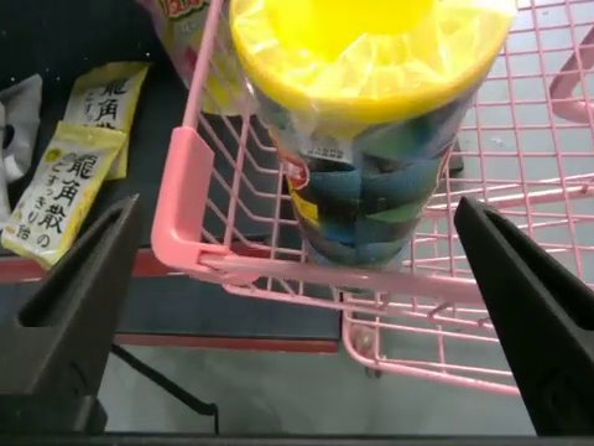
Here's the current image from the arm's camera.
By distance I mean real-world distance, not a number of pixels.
Operator: how far pixel column 349, row 67 from pixel column 266, row 403
No need to be exact. Tell me briefly.
Robot: About 89 centimetres, straight-line.
Operator: How far from pixel column 129, row 69 is pixel column 349, row 98? No need to be exact. Tell me briefly.
Robot: roughly 57 centimetres
Operator: Of pixel column 129, row 69 and pixel column 349, row 67, which is a longer way from the camera? Tell me briefly.
Robot: Pixel column 129, row 69, I'd say.
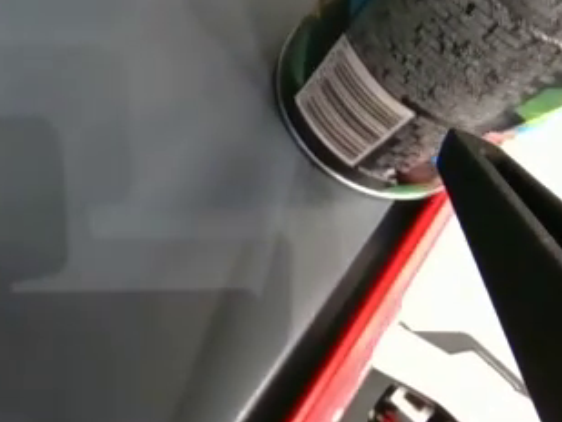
Operator: how far pixel column 271, row 204 from pixel column 351, row 93
No need to be exact. Tell me briefly.
Robot: About 4 centimetres, straight-line.
Operator: How far from pixel column 248, row 10 is pixel column 26, row 401? No need to be exact. Tell me briefly.
Robot: roughly 13 centimetres
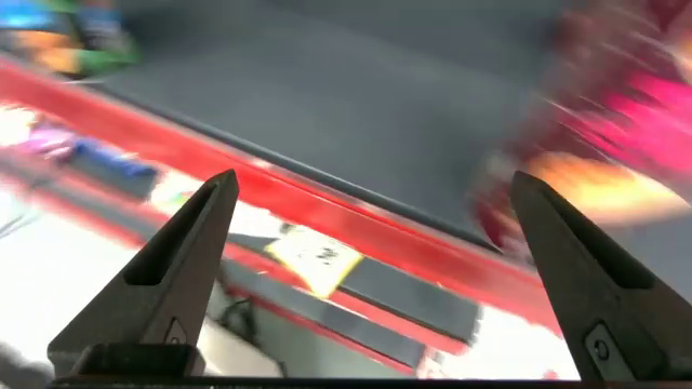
Operator: how far pixel column 134, row 128 from pixel column 252, row 91
No need to be exact. Tell me briefly.
Robot: About 9 centimetres, straight-line.
Operator: How far from pixel column 307, row 306 is pixel column 214, row 104? No need to be exact. Tell me briefly.
Robot: roughly 82 centimetres
